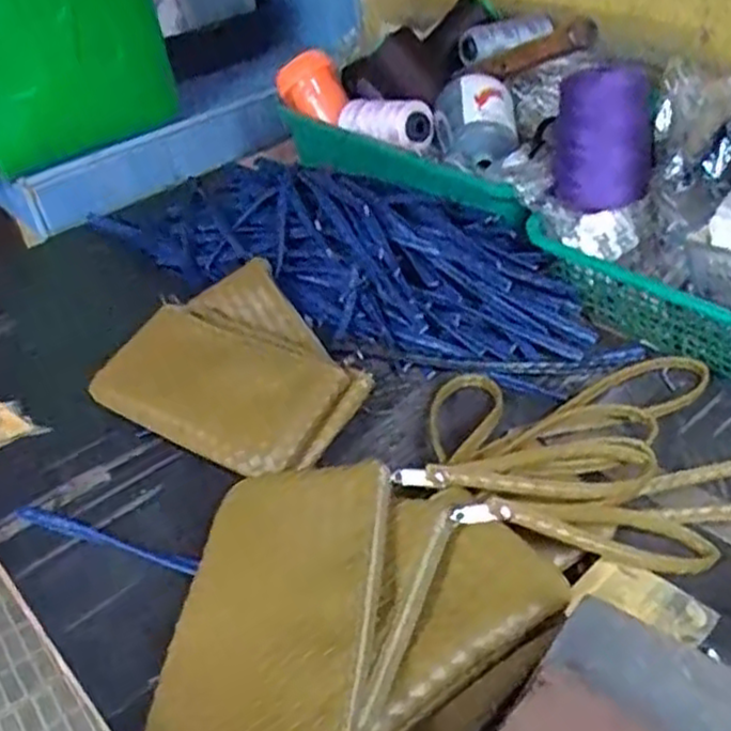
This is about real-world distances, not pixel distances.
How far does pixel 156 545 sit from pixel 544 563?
27.1 cm

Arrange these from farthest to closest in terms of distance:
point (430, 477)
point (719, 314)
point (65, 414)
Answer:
point (65, 414) > point (719, 314) > point (430, 477)

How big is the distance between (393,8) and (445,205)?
0.48 m

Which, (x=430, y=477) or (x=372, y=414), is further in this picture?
(x=372, y=414)

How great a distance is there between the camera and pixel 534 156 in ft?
2.36

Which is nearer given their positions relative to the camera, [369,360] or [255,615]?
[255,615]

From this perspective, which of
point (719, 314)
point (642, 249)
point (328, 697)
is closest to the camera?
point (328, 697)

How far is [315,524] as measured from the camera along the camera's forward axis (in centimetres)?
44.4

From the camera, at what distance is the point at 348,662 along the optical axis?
1.199ft

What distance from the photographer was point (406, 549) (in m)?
0.43

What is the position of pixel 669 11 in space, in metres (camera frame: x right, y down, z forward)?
(0.330, -0.385, 0.837)

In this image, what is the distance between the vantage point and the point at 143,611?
0.50 metres

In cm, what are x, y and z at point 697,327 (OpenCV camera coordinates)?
(27.1, -3.1, 62.8)

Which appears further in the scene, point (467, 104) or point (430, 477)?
point (467, 104)

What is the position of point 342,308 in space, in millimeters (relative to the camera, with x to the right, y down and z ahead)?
(-21, -52, 694)

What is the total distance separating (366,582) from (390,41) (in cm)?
64.1

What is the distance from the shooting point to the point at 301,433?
56.8 cm

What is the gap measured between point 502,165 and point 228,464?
0.39 meters

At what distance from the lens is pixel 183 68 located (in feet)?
4.23

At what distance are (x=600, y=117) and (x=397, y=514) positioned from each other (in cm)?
40.0

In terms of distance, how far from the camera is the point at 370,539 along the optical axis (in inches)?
16.71

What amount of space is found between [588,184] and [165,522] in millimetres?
450

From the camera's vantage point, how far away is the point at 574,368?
63.9 cm
